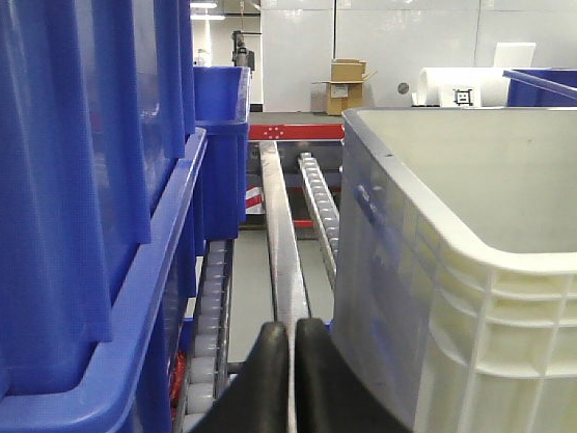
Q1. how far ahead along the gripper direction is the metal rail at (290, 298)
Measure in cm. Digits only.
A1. 36.9

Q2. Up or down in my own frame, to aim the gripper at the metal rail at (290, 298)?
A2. down

